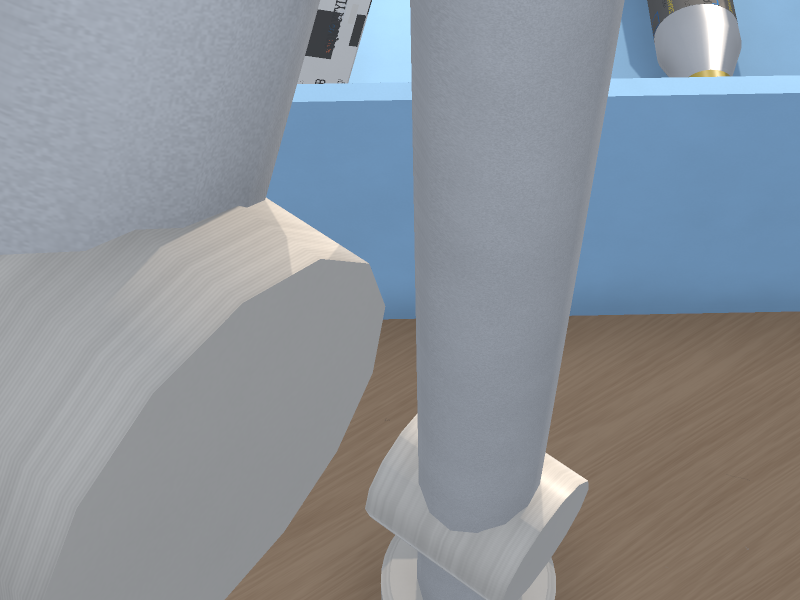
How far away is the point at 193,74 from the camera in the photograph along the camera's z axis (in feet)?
0.429

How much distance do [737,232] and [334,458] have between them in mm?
221

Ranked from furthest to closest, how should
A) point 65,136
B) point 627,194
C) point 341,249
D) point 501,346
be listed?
point 627,194 > point 501,346 > point 341,249 > point 65,136

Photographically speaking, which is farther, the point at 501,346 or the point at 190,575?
the point at 501,346

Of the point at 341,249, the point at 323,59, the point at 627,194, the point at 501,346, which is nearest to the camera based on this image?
the point at 341,249

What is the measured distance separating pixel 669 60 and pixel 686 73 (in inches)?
0.60

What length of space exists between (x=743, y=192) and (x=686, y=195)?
0.026m

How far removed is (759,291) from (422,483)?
27.1 centimetres

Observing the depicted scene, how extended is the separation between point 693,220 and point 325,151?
178 mm

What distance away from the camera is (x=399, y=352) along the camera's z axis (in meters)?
0.675

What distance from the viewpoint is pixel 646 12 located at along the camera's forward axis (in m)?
0.799

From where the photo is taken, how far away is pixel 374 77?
30.38 inches

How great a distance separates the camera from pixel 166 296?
0.132 metres

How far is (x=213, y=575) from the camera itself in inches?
6.53

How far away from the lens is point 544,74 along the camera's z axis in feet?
0.875

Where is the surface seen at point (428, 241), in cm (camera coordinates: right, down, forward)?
(0.7, -1.5, 33.4)

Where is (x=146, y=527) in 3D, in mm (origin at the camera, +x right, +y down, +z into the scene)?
(-27, 24, 141)

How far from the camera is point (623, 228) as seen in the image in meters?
0.622

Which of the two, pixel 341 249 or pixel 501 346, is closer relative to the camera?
pixel 341 249

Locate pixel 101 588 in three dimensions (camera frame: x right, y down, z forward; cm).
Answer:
(-3.2, 3.1, 14.0)

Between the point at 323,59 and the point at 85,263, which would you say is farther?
the point at 323,59

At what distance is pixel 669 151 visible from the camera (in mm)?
574

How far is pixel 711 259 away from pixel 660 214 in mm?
49
